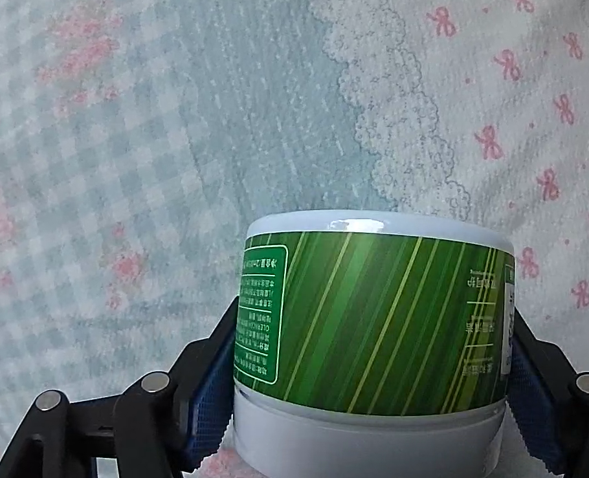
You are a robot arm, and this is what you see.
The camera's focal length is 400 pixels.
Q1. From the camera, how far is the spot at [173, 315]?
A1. Approximately 16.7 cm.

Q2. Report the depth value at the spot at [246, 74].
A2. Roughly 15.9 cm from the viewpoint.

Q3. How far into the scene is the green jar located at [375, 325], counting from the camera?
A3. It's about 7.2 cm away.

